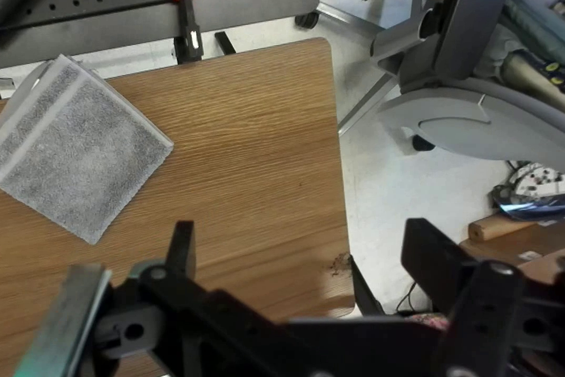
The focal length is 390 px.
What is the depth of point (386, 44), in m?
0.890
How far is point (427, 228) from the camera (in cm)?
14.5
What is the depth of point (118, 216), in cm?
51.5
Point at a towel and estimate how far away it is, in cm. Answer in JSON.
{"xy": [72, 153], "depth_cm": 45.4}
